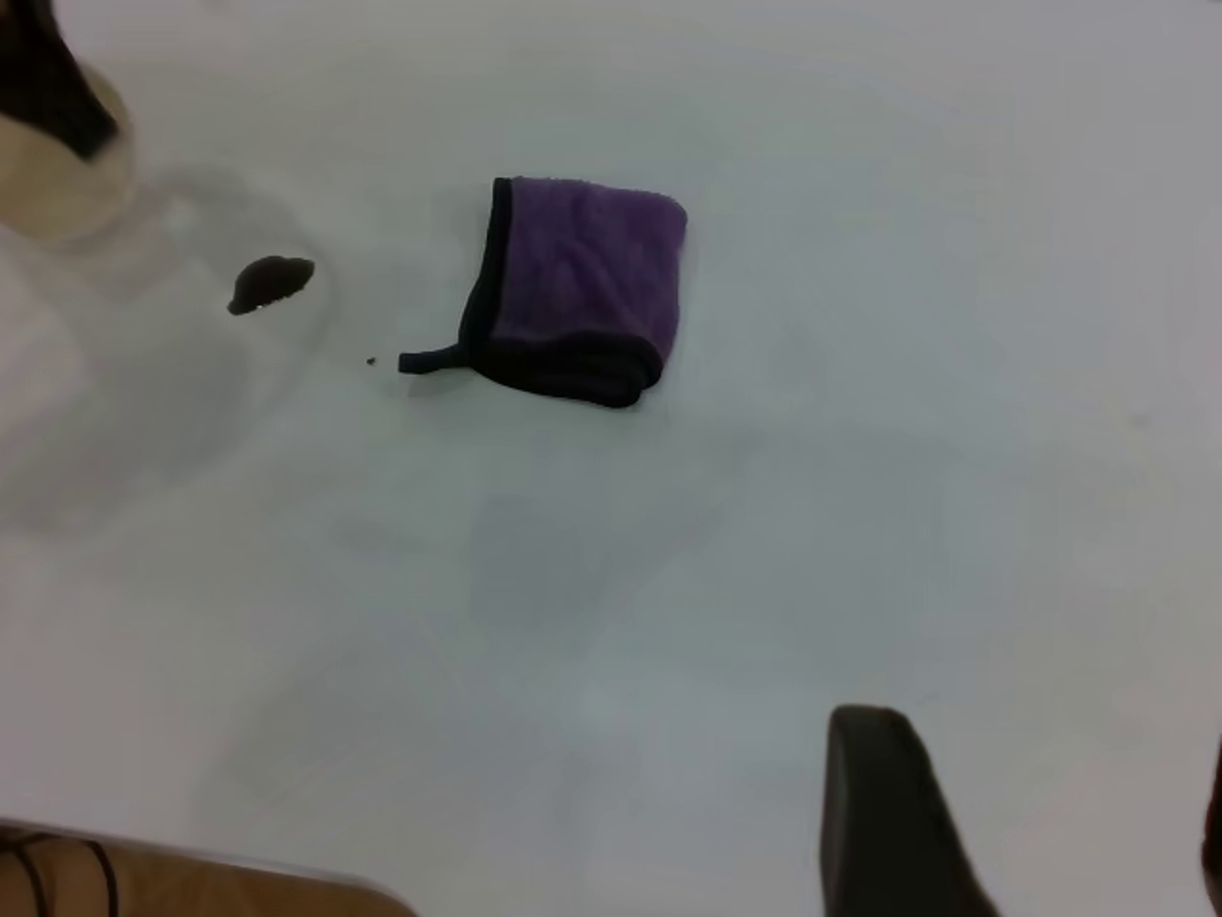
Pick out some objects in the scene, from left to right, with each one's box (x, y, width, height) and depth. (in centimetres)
- small dark brown object: [229, 256, 86, 59], 61.2 cm
- purple cloth: [399, 178, 288, 229], 57.8 cm

